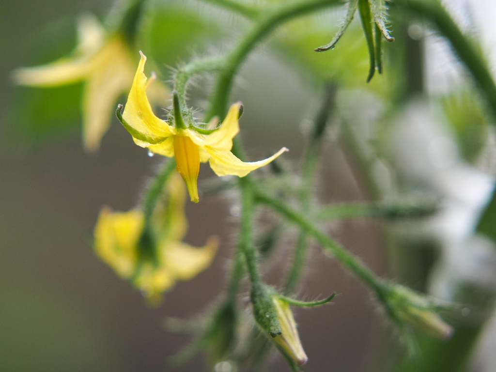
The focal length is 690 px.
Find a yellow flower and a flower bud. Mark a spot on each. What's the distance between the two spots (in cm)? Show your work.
Yellow flower: at (185, 138), depth: about 8.3 cm
Flower bud: at (417, 311), depth: about 10.0 cm
Offset across the image: about 4.0 cm
Depth offset = 10.0 - 8.3 = 1.7 cm
Total distance = sqrt(offset across the image^2 + depth offset^2) = sqrt(4.0^2 + 1.7^2) = 4.3 cm
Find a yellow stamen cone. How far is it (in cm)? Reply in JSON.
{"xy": [188, 163], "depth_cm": 8.2}
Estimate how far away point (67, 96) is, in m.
0.146
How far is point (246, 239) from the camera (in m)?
0.097
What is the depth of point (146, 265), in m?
0.117
